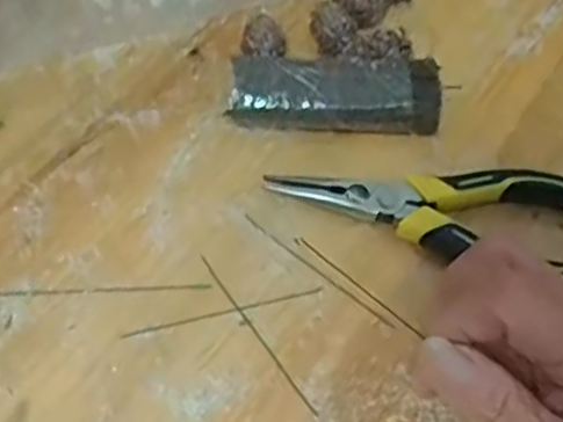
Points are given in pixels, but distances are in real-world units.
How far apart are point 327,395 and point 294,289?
5.2 centimetres

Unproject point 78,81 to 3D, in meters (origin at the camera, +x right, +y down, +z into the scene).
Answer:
(-0.109, -0.070, 0.387)

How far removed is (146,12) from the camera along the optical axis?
1.320 ft

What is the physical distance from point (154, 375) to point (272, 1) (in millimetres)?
228

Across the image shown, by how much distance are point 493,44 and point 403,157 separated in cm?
9.2

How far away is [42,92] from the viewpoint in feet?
1.252

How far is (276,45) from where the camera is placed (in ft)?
1.242

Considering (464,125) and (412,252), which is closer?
(412,252)

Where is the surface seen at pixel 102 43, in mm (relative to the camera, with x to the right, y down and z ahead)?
(-99, -93, 399)

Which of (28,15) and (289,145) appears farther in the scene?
(28,15)

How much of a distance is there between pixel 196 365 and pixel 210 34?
19.2 centimetres

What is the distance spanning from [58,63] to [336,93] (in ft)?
0.506

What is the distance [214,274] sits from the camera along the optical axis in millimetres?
330

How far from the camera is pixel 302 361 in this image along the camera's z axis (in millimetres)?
310

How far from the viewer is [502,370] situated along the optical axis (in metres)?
0.243

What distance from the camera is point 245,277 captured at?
0.330 m

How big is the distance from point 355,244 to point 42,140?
0.169 meters

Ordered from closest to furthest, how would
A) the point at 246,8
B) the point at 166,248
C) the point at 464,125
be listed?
the point at 166,248 → the point at 464,125 → the point at 246,8

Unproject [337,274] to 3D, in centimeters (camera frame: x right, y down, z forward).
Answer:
(2.6, 2.9, 33.1)

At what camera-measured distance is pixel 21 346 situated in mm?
311

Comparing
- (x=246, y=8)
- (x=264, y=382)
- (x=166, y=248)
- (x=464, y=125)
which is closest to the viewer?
(x=264, y=382)

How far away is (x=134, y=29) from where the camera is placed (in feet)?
1.316

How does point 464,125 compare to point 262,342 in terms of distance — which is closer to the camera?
point 262,342
